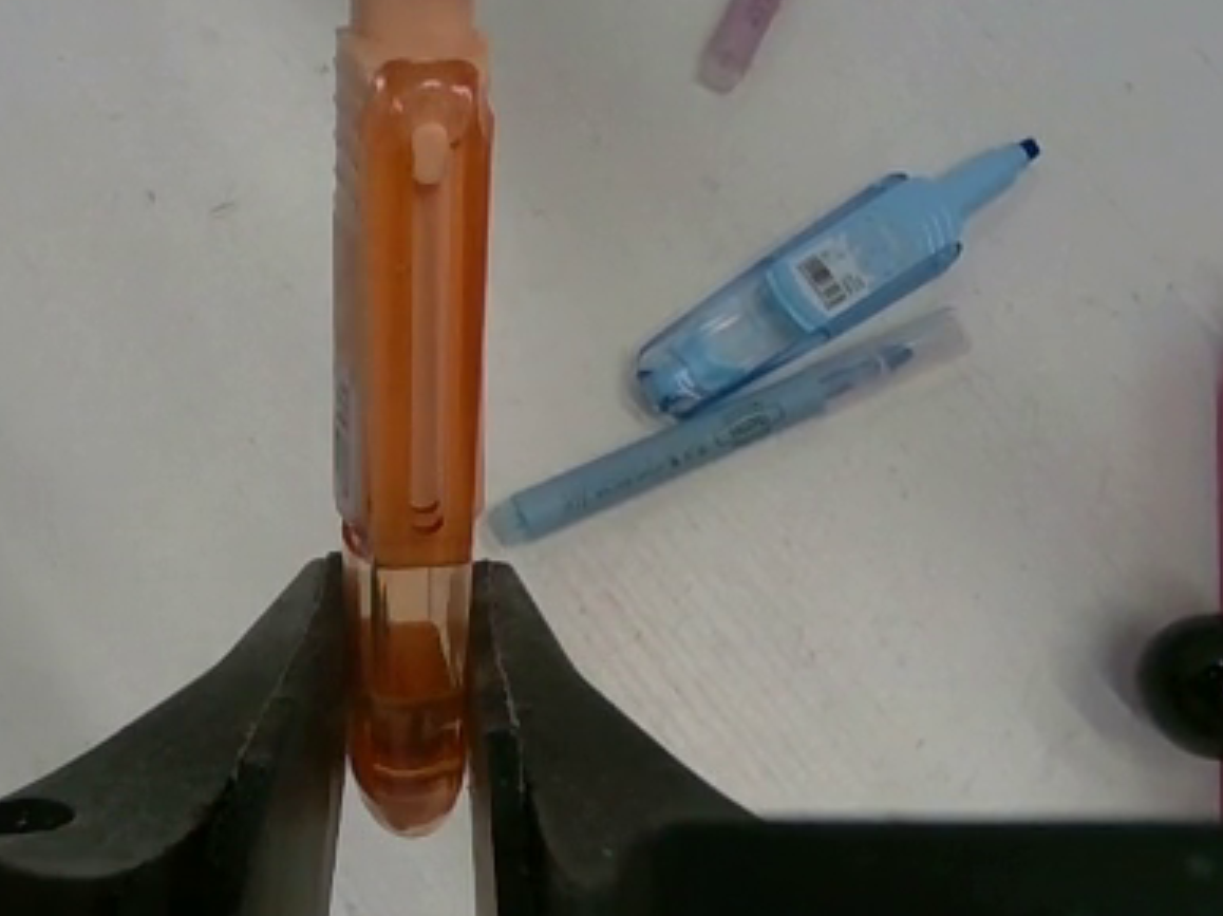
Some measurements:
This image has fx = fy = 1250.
The depth at the blue correction pen seen at <888, 239> is 12 inches.
In reality, the blue correction pen seen at <888, 239> is 1 inch wide.
The depth at the purple pen seen at <727, 58> is 12 inches.
The physical length of the blue correction pen seen at <888, 239> comes to roughly 5 inches.
